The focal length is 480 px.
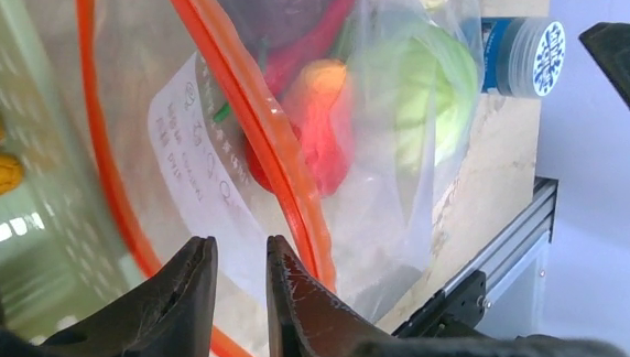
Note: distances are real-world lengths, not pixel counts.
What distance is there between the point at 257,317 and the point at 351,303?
10.1 centimetres

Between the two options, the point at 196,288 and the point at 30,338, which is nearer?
the point at 196,288

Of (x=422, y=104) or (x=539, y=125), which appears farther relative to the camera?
(x=539, y=125)

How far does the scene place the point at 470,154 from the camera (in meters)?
0.491

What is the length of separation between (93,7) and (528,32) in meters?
0.315

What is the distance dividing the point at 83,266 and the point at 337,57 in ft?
0.516

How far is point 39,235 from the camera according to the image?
202 mm

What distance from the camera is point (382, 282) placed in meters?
0.426

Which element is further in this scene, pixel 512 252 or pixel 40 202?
pixel 512 252

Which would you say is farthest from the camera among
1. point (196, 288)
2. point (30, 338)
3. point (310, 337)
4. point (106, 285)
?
point (30, 338)

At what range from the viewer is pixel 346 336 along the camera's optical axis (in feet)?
0.244

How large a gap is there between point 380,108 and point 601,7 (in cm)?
41.9

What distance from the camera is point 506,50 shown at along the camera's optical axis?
0.381m

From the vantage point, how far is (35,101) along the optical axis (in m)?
0.133

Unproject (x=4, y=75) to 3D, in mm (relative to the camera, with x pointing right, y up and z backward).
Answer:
(-100, 33, -142)

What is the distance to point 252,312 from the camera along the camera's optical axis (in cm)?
32.2

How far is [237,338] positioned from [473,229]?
0.319 m

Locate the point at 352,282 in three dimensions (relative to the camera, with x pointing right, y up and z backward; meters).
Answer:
(0.029, -0.084, -0.391)

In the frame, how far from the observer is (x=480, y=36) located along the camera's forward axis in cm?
39.7

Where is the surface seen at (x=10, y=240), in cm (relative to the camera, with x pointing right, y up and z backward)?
(-13.3, -2.7, -19.3)

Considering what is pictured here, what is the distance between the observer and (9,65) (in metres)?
0.135

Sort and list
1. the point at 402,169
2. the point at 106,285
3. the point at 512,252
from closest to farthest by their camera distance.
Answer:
the point at 106,285
the point at 402,169
the point at 512,252

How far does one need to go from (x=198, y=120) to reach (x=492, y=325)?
55.1cm
